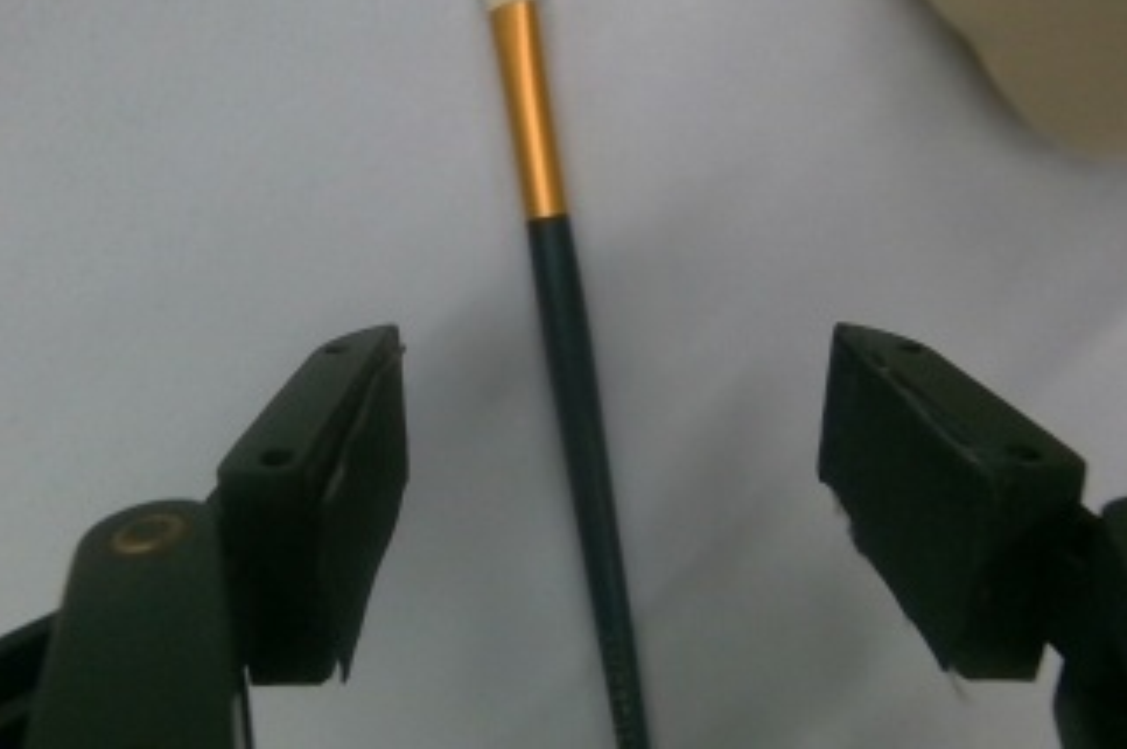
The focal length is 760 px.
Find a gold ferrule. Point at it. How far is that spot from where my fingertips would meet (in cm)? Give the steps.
Where the fingertips would meet: at (608, 379), depth: about 11.4 cm
Gold ferrule: at (512, 19), depth: about 12.4 cm
Forward = object depth - fingertip depth = 12.4 - 11.4 = 1.0 cm
Right of the fingertips: about -1.5 cm
Down from the fingertips: about -5.8 cm
Straight-line distance = sqrt(forward^2 + right^2 + down^2) = sqrt(1.0^2 + (-1.5)^2 + (-5.8)^2) = 6.1 cm
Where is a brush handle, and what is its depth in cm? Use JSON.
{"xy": [551, 232], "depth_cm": 12.6}
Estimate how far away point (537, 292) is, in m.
0.13
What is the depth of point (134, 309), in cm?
12.9
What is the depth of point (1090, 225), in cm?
13.8
